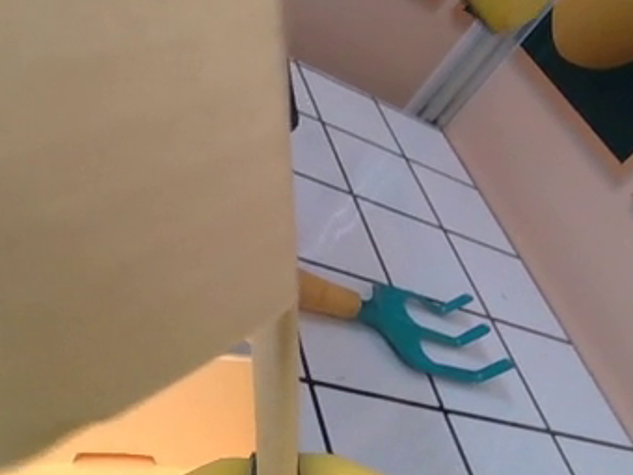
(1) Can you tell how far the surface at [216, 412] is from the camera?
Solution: 22.2 cm.
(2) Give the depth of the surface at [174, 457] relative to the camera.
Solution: 23.5 cm.
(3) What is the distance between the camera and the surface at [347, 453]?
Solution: 36.8 cm.
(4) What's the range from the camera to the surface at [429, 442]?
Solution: 41.5 cm.
